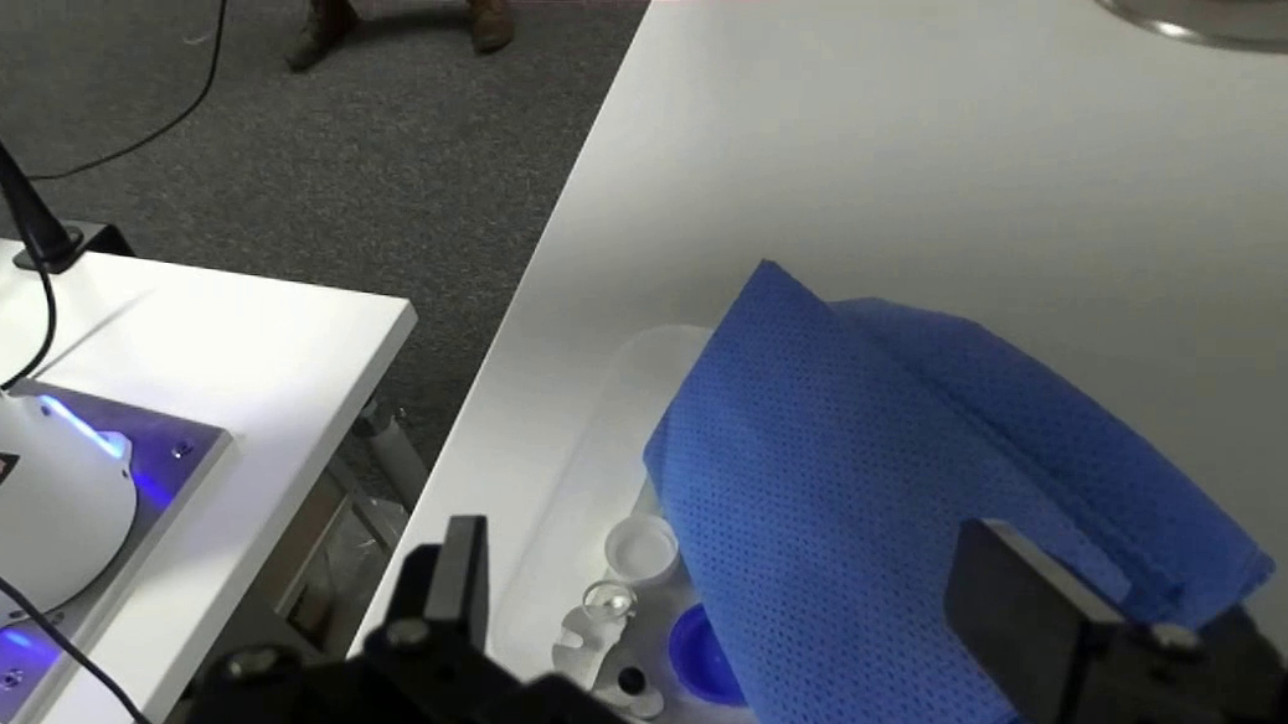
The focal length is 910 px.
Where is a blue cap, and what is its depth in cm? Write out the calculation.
Pixel: (701, 665)
Edge pixels: (679, 618), (718, 703)
Size in pixels = sqrt((718 - 679)^2 + (703 - 618)^2) = 94 px
Physical size ≈ 3.5 cm
Depth = focal length * physical size / size in pixels = 910 * 3.5 / 94 = 33.9 cm
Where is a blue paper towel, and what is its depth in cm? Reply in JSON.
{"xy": [866, 425], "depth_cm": 30.5}
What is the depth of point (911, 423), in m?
0.293
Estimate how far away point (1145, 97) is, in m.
0.500
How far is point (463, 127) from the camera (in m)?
2.299
